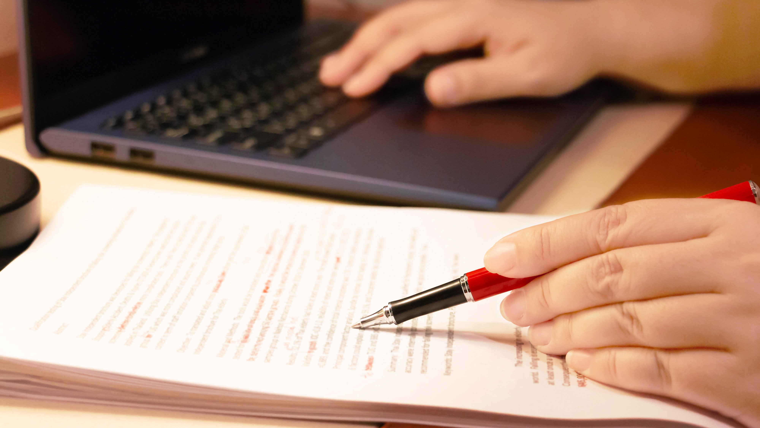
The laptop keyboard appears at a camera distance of 603 mm.
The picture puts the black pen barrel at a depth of 396 mm.
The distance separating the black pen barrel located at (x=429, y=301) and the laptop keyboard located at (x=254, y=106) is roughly 254 mm.
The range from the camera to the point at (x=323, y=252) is 460 mm.
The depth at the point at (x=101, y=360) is 376 mm.
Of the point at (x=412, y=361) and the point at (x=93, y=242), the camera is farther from the point at (x=93, y=242).
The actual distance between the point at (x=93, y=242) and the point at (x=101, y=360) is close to 97 mm.
